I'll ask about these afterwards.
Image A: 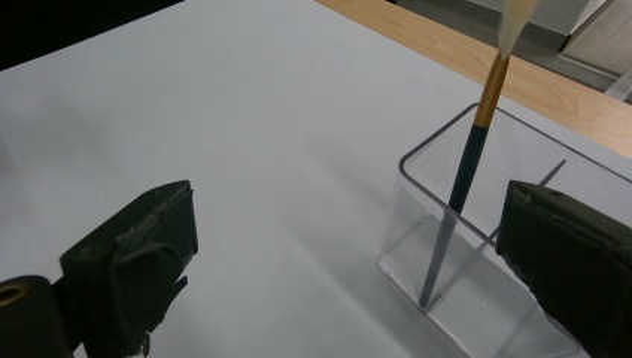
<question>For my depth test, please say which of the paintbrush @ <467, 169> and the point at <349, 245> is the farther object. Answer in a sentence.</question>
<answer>Of the paintbrush @ <467, 169> and the point at <349, 245>, the one sitting further away is the point at <349, 245>.</answer>
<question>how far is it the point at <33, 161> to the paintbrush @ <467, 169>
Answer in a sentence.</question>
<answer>From the point at <33, 161> to the paintbrush @ <467, 169> it is 14 inches.</answer>
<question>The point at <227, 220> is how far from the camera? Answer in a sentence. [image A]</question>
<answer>From where the picture was taken, the point at <227, 220> is about 9 inches away.</answer>
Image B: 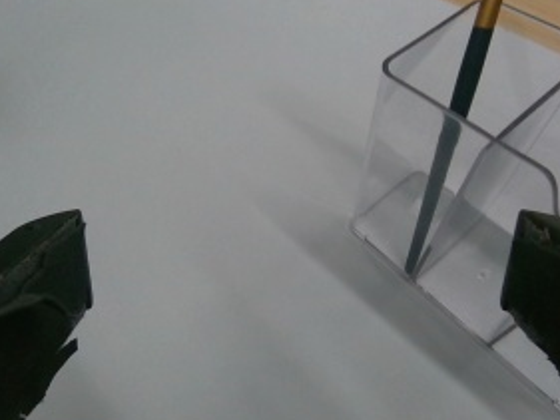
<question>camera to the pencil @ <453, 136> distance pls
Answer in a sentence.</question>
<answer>Measured from the camera, the pencil @ <453, 136> is 5 inches away.</answer>
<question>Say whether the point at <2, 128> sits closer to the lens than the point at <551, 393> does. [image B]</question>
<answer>No.</answer>
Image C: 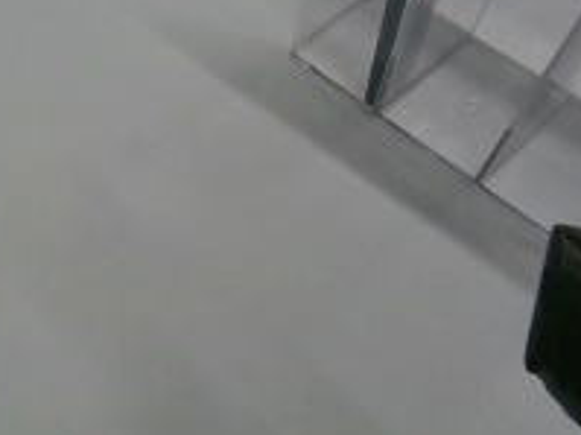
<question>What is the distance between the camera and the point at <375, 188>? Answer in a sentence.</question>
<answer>Along the camera's viewing axis, the point at <375, 188> is 9 inches out.</answer>
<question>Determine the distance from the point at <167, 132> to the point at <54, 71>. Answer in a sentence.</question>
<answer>The distance from the point at <167, 132> to the point at <54, 71> is 2 inches.</answer>
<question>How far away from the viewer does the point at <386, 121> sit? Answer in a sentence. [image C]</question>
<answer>The z-distance from the camera to the point at <386, 121> is 9 inches.</answer>
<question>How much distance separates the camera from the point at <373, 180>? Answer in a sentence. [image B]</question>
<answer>The point at <373, 180> is at a depth of 7 inches.</answer>
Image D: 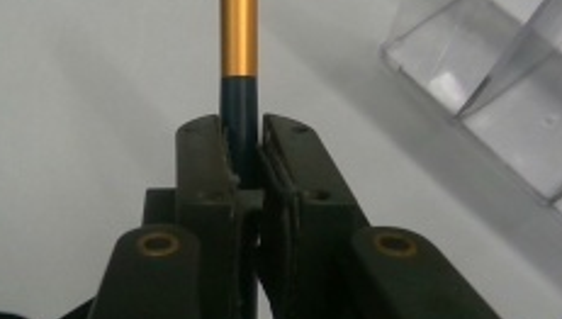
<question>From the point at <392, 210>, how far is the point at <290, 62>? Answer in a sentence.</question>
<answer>Measured point to point, the point at <392, 210> and the point at <290, 62> are 3 inches apart.</answer>
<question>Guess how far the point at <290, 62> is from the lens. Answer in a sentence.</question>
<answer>From the look of it, the point at <290, 62> is 9 inches from the camera.</answer>
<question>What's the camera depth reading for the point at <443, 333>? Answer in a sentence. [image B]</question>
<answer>The point at <443, 333> lies at roughly 8 inches from the camera.</answer>
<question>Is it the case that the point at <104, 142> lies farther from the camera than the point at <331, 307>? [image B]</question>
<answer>Yes.</answer>
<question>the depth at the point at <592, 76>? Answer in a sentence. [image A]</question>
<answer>The estimated depth of the point at <592, 76> from the camera is 50 inches.</answer>
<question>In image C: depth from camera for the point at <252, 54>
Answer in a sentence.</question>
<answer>From the lens, the point at <252, 54> is about 10 inches away.</answer>
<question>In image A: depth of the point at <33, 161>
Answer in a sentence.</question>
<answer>The point at <33, 161> sits 11 inches from the camera.</answer>
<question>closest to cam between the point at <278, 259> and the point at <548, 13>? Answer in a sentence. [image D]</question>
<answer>Comparing the point at <278, 259> with the point at <548, 13>, the nearer to the camera is the point at <278, 259>.</answer>
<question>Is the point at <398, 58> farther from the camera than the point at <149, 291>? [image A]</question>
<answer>Yes.</answer>
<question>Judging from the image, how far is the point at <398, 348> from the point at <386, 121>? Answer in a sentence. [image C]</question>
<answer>The point at <398, 348> and the point at <386, 121> sit about 3 inches from each other.</answer>
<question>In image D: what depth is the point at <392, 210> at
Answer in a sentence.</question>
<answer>The point at <392, 210> lies at roughly 8 inches from the camera.</answer>
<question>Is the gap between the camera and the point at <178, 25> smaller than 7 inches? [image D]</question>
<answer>No.</answer>
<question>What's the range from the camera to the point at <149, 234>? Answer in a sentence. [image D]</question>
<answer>The point at <149, 234> sits 3 inches from the camera.</answer>
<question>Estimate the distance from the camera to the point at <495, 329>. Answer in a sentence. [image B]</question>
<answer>The distance from the camera to the point at <495, 329> comes out to 8 inches.</answer>
